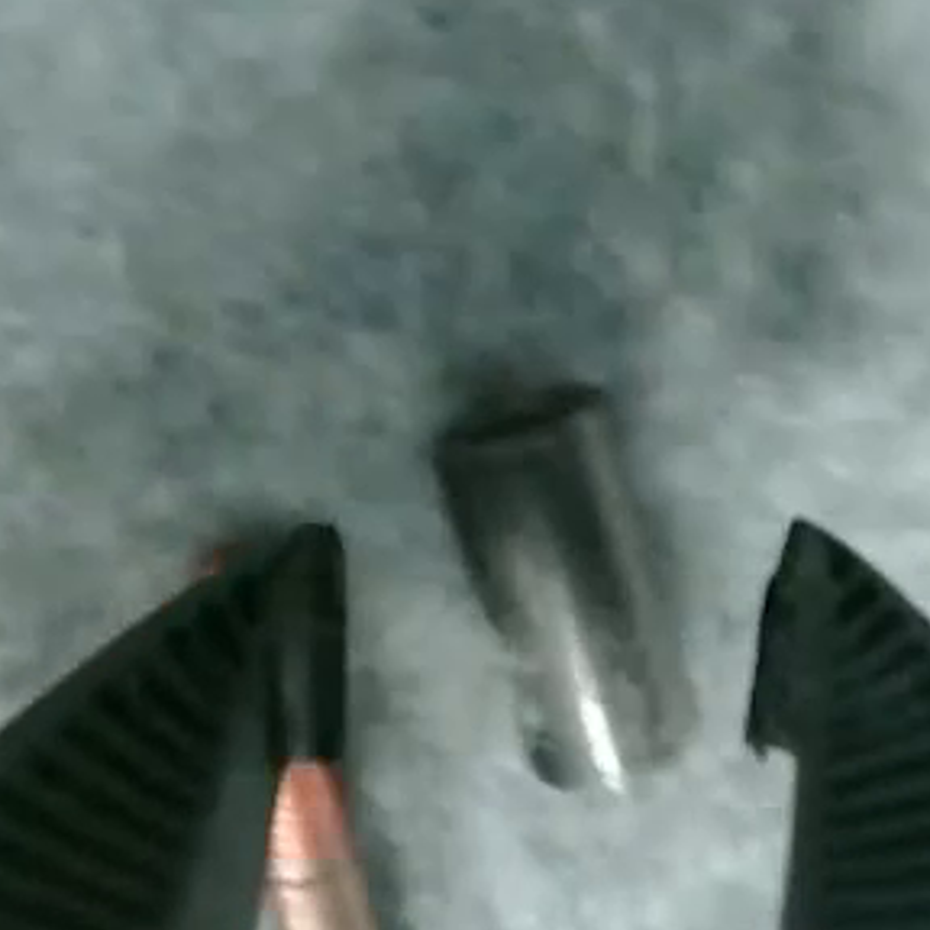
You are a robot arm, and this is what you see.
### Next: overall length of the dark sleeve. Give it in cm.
Approx. 3.7 centimetres

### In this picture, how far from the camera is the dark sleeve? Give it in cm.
Approx. 13.4 centimetres

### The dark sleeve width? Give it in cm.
Approx. 1.8 centimetres

